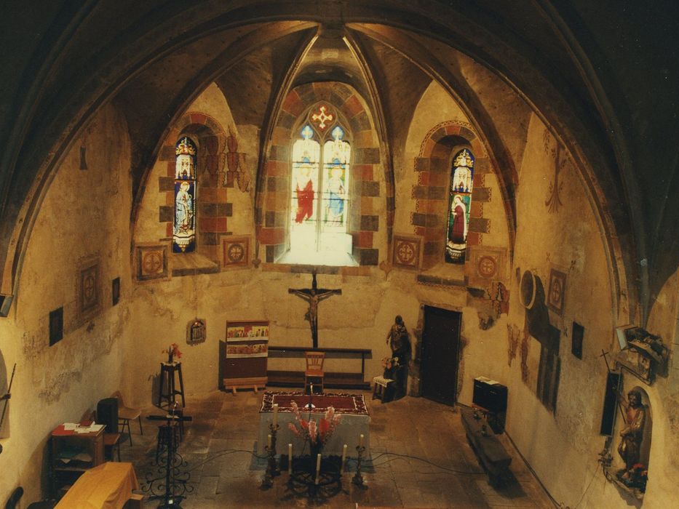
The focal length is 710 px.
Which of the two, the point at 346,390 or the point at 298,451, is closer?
the point at 298,451

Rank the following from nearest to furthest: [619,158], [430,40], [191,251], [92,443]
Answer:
[619,158]
[92,443]
[430,40]
[191,251]

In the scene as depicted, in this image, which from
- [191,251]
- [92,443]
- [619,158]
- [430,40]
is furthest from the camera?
[191,251]

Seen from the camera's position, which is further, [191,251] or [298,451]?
[191,251]

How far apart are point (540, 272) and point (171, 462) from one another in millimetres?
6207

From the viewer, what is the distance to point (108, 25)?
8202 millimetres

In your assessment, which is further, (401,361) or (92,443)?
(401,361)

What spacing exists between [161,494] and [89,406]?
6.16ft

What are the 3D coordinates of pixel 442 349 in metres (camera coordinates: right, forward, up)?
(1.95, 13.50, -1.80)

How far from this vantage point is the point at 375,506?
961cm

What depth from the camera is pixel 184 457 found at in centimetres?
1076

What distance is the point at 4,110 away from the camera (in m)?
7.37

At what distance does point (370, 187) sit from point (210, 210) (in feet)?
10.4

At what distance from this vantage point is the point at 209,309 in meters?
13.5

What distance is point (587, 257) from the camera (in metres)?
9.00

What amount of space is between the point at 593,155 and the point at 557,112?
701 mm

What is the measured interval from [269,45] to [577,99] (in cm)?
563

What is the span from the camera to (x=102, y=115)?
10569mm

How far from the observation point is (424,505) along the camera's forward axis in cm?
978

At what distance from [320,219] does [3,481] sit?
8325 mm

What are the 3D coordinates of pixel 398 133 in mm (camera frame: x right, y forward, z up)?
(1132, 13652, 2328)

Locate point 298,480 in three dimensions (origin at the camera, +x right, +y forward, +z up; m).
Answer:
(-0.58, 10.10, -3.22)

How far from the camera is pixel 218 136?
1328 cm
